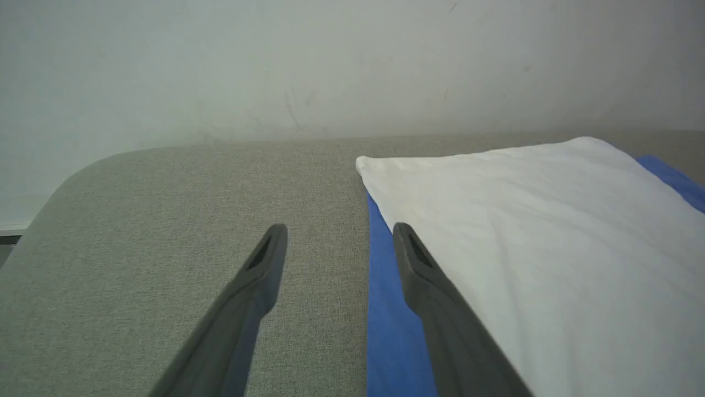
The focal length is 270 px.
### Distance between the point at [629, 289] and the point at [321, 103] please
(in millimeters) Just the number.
435

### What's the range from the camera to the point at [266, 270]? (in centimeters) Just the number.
8.1

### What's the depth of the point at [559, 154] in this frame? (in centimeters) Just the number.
37.6

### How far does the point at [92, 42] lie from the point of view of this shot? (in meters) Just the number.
0.368

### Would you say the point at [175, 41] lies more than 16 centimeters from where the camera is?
Yes

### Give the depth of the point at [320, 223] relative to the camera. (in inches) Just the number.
11.0

